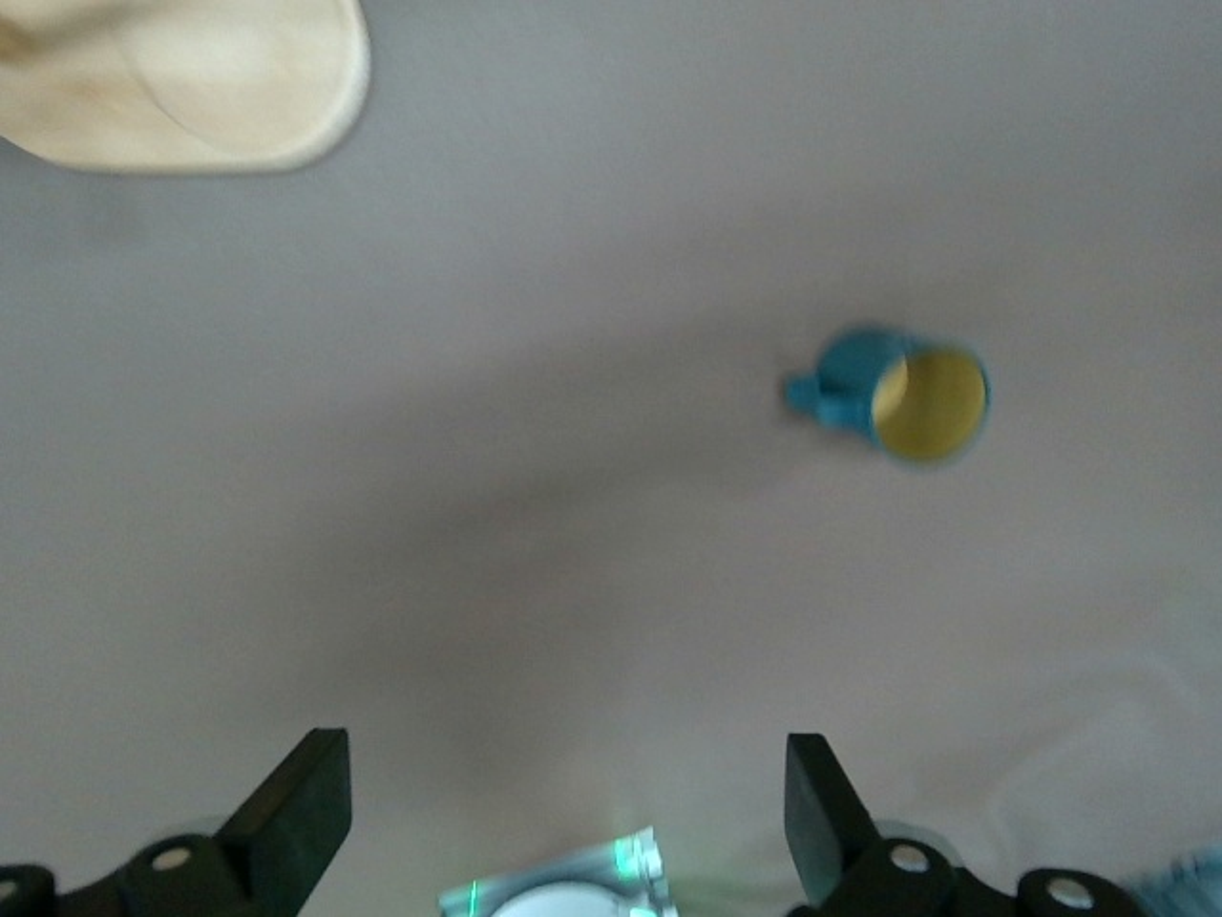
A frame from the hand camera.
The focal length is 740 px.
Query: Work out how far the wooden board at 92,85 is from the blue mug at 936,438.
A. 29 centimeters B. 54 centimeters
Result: B
